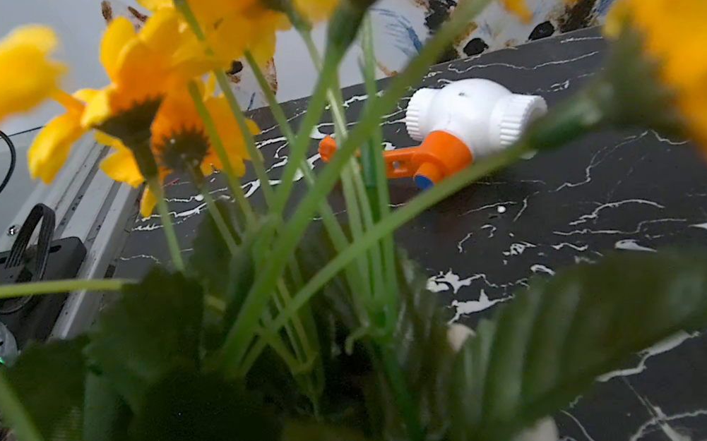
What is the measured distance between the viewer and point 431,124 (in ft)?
0.884

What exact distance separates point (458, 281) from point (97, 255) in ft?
0.686

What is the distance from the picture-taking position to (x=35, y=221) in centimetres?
27.6

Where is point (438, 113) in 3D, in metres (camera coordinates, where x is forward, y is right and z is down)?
(0.266, 0.045, -0.055)

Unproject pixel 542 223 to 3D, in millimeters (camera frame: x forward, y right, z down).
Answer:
(233, 87, 1)

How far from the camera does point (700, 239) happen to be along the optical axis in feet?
0.693

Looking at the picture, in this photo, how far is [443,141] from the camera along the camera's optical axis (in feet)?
0.828

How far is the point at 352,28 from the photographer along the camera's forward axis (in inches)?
2.70

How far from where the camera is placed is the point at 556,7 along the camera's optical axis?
1.464ft

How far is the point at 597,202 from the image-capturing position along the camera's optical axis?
0.236 meters

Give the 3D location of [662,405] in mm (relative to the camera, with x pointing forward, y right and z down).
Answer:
(164, 99, 56)

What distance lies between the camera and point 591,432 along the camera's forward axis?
16.1 cm

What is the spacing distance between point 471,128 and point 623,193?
76mm

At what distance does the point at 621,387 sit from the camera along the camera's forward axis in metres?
0.170
